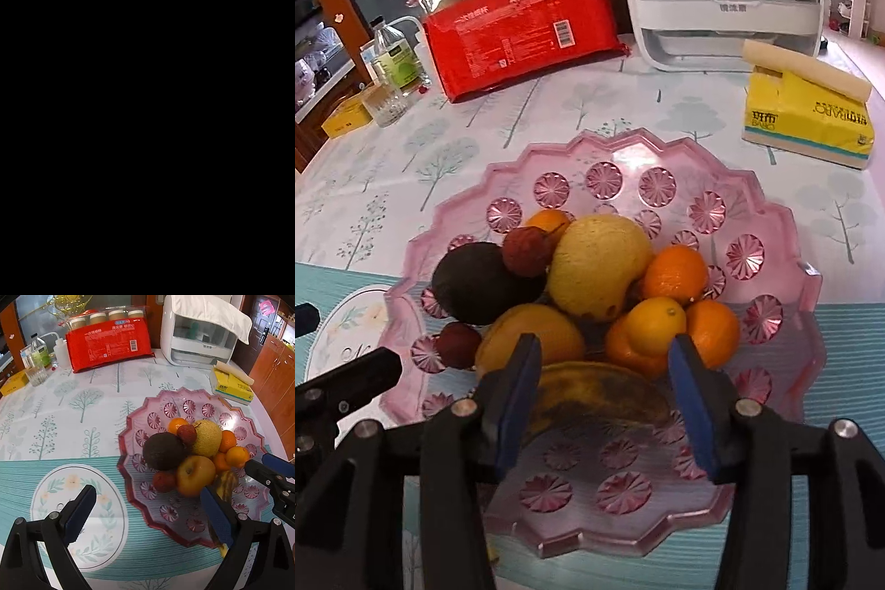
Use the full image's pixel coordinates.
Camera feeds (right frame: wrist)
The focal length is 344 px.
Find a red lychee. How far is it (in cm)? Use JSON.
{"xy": [525, 251], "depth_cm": 20.4}
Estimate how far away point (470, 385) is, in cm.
20.7
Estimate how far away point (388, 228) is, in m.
0.362
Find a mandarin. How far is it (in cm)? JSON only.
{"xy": [673, 273], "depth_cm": 19.6}
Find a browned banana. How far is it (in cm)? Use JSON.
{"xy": [604, 400], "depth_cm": 15.4}
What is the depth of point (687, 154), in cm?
23.2
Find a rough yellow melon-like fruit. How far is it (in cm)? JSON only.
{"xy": [598, 262], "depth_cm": 19.8}
